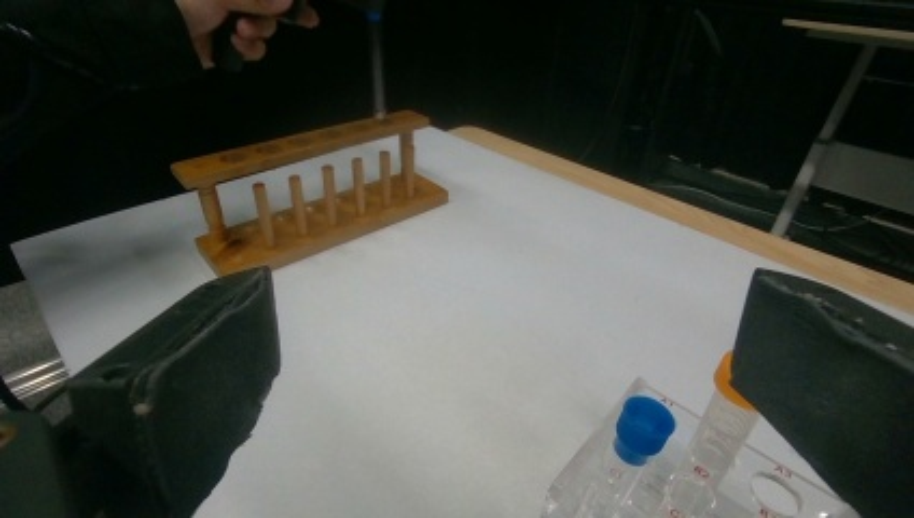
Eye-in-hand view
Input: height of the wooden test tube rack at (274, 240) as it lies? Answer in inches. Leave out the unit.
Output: 3.5
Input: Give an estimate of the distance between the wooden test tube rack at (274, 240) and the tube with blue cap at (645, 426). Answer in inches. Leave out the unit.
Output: 13.4
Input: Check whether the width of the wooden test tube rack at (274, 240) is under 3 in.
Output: no
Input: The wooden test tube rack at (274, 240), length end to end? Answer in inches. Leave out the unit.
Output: 7.9
